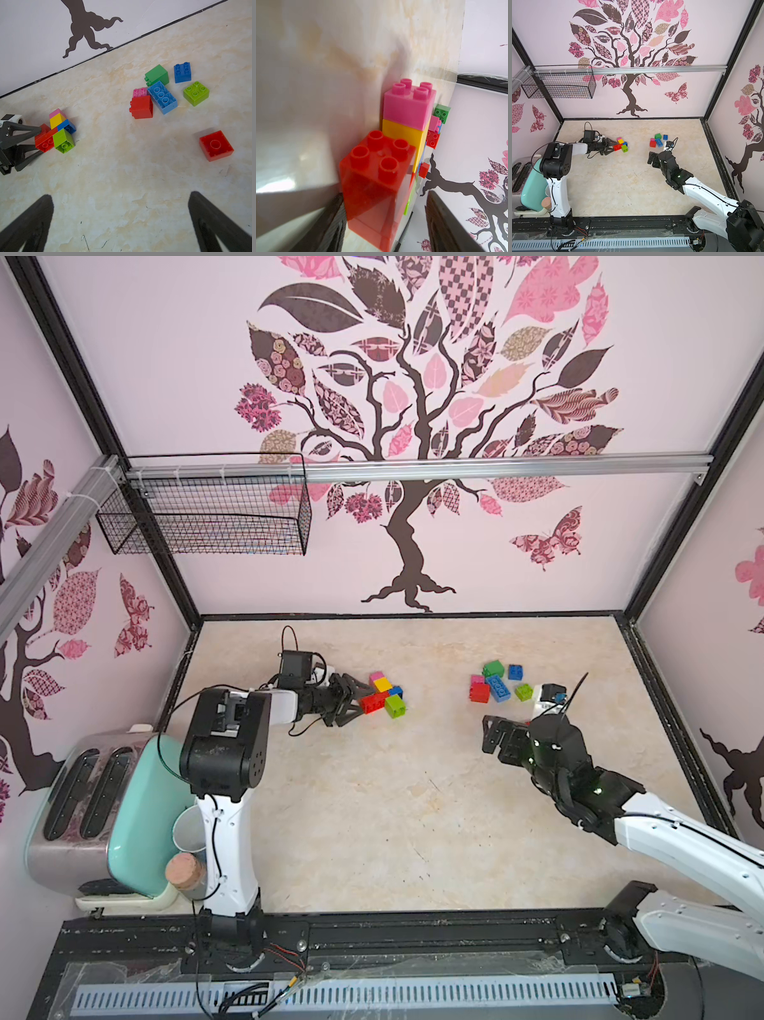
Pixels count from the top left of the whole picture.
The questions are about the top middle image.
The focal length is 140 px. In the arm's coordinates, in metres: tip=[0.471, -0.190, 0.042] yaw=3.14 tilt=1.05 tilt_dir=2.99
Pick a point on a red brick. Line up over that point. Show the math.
Red brick: pixel (373, 174)
Spot straight below the gripper: (384, 200)
Offset right in the picture ~ -0.008 m
Offset up in the picture ~ 0.035 m
Picture right, in the arm's axes = (cos(yaw), sin(yaw)) = (cos(3.14), sin(3.14)) = (-1.000, 0.002)
Picture up, in the arm's axes = (-sin(yaw), cos(yaw)) = (-0.002, -1.000)
Move = offset right * picture right + offset up * picture up = -0.008 * (-1.000, 0.002) + 0.035 * (-0.002, -1.000) = (0.008, -0.035) m
New position = tip + move = (0.471, -0.190) + (0.008, -0.035) = (0.479, -0.225) m
Distance to move = sqrt(0.008**2 + (-0.035)**2) = 0.036 m
Lined up already (within 0.02 m)? 0.036 >= 0.02, so no
